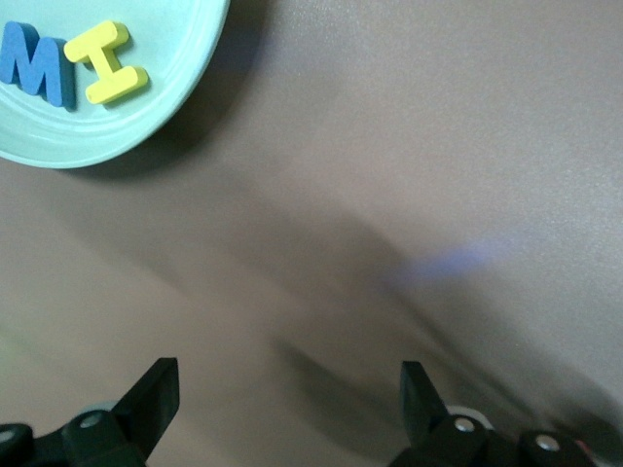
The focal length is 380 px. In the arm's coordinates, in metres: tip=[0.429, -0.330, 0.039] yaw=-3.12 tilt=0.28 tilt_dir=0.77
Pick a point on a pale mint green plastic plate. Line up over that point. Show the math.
Pale mint green plastic plate: at (173, 33)
Spot straight below the gripper: (313, 327)
Offset right in the picture: about -0.061 m
Offset up in the picture: about 0.149 m
Picture right, in the arm's axes = (cos(yaw), sin(yaw)) = (cos(-3.12), sin(-3.12)) = (-1.000, -0.022)
Picture up, in the arm's axes = (-sin(yaw), cos(yaw)) = (0.022, -1.000)
Move = offset right * picture right + offset up * picture up = -0.061 * (-1.000, -0.022) + 0.149 * (0.022, -1.000) = (0.064, -0.148) m
Goal = tip + move = (0.429, -0.330) + (0.064, -0.148) = (0.493, -0.478) m
Distance to move = sqrt(0.064^2 + (-0.148)^2) = 0.161 m
Lined up to begin with (within 0.02 m)? 0.161 >= 0.02, so no
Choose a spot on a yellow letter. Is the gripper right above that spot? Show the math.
Yellow letter: at (93, 46)
Spot straight below the gripper: (313, 327)
Offset right in the picture: about -0.098 m
Offset up in the picture: about 0.145 m
Picture right, in the arm's axes = (cos(yaw), sin(yaw)) = (cos(-3.12), sin(-3.12)) = (-1.000, -0.022)
Picture up, in the arm's axes = (-sin(yaw), cos(yaw)) = (0.022, -1.000)
Move = offset right * picture right + offset up * picture up = -0.098 * (-1.000, -0.022) + 0.145 * (0.022, -1.000) = (0.101, -0.143) m
Goal = tip + move = (0.429, -0.330) + (0.101, -0.143) = (0.530, -0.473) m
Distance to move = sqrt(0.101^2 + (-0.143)^2) = 0.175 m
Lined up (within 0.02 m)? 0.175 >= 0.02, so no
